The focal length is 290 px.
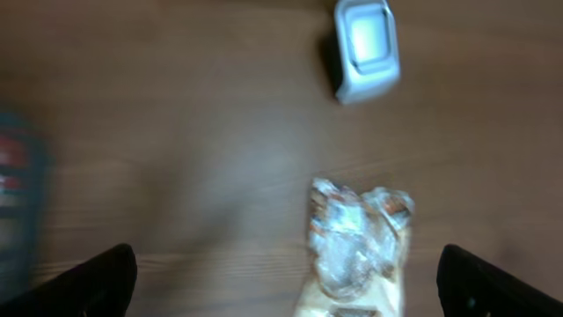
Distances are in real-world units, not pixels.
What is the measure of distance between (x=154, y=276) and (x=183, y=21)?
0.348 metres

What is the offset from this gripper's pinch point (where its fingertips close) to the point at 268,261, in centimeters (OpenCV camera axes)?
(-1.8, 10.7, 30.0)

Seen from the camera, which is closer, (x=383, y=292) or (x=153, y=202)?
(x=153, y=202)

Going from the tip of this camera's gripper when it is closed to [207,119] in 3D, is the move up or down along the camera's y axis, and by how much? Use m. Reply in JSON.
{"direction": "up", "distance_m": 0.090}

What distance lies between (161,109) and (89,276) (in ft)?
1.130

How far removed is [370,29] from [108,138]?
0.378 meters

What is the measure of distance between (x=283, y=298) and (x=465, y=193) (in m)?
0.361

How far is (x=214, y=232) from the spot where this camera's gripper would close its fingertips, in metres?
0.307

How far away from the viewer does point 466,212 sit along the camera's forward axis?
49.3 cm

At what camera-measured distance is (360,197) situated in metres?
0.442

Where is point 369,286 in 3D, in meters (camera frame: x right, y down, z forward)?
(0.127, 0.187, 0.419)

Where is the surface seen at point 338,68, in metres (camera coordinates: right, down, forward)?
(0.090, -0.147, 0.460)

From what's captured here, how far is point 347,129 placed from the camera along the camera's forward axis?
452 mm

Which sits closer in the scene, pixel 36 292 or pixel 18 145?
pixel 36 292

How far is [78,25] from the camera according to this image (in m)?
0.370

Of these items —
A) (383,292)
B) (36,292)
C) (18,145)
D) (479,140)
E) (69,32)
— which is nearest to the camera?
(36,292)

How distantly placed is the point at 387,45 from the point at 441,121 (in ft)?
0.619

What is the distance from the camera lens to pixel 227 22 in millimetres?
423

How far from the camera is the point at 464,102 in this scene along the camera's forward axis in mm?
522

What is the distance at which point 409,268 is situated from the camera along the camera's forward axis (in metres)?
0.451

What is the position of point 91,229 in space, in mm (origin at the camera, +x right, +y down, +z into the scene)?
(-232, 85, 345)

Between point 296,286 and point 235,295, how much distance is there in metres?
0.085

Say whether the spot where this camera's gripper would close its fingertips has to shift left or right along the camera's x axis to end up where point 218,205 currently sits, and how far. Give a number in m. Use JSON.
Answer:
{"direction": "left", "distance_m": 0.086}

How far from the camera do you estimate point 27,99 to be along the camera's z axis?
1.129ft

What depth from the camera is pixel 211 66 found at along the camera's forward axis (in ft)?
1.340

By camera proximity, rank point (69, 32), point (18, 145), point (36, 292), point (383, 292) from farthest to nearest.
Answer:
point (383, 292)
point (69, 32)
point (18, 145)
point (36, 292)

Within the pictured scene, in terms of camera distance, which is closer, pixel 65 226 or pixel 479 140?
pixel 65 226
